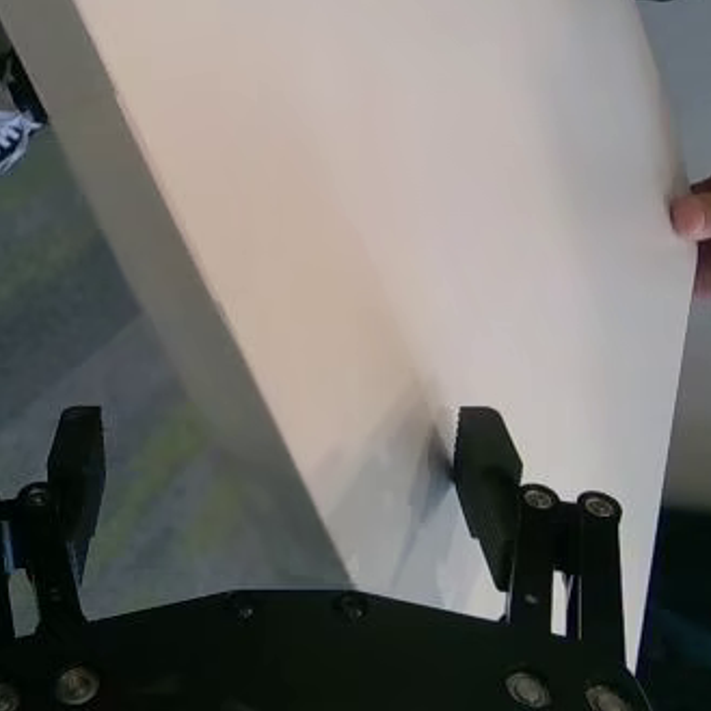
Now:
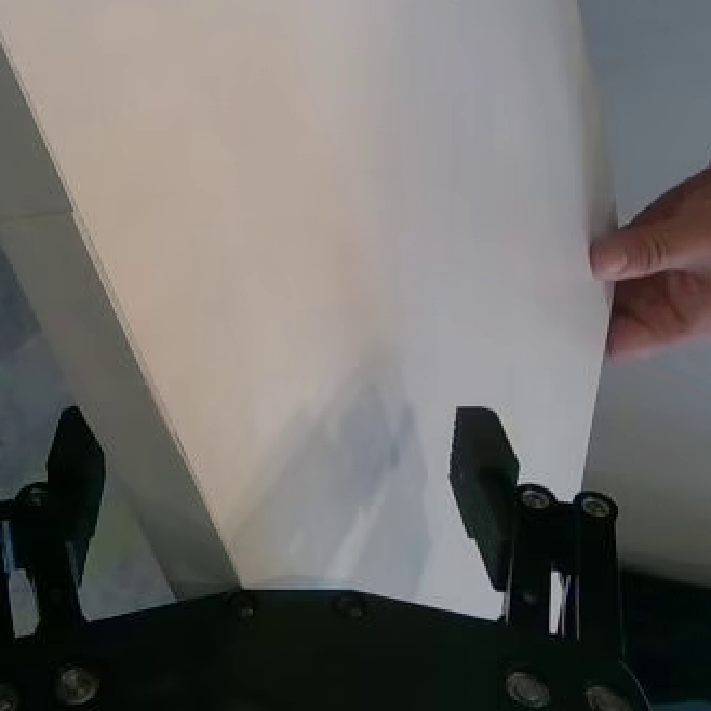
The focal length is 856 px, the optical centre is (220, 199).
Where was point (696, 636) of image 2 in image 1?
out of view
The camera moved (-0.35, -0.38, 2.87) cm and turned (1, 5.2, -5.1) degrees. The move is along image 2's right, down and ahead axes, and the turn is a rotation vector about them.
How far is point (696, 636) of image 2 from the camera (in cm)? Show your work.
Same point in image 1: out of view, so can't triangulate
Depth by eye ≈ 132.6 cm
